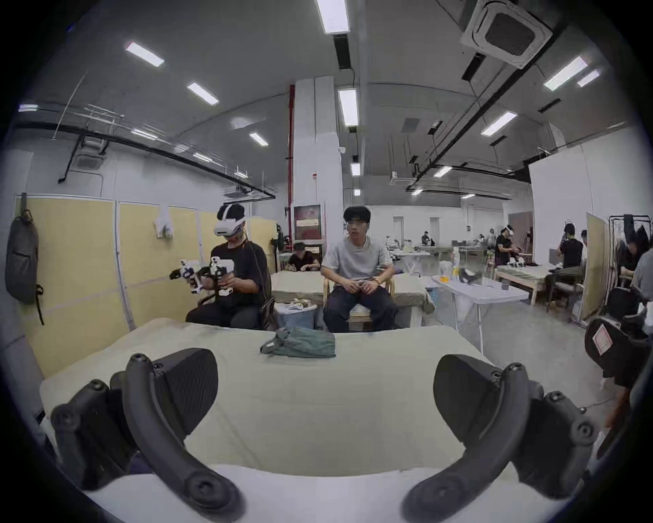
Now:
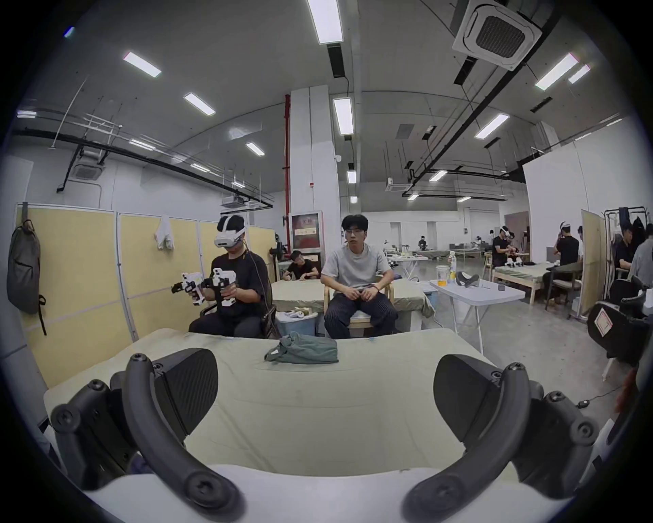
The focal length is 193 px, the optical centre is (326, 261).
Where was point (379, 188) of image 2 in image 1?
[383, 182]
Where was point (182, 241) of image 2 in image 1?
[182, 230]
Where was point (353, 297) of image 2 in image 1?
[353, 290]
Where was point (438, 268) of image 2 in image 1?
[440, 264]
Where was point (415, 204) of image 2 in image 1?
[419, 199]
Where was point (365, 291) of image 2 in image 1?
[365, 284]
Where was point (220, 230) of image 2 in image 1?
[220, 218]
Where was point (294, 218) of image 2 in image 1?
[296, 209]
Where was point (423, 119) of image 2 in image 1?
[429, 113]
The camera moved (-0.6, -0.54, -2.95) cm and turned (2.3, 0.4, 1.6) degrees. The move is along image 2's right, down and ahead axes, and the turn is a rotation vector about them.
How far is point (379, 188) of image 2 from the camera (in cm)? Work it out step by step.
Match in image 1: (383, 182)
Lens distortion: too large to triangulate
Estimated depth ≈ 945.7 cm
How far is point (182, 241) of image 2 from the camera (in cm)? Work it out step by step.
Match in image 1: (182, 230)
Lens distortion: too large to triangulate
Estimated depth ≈ 161.5 cm
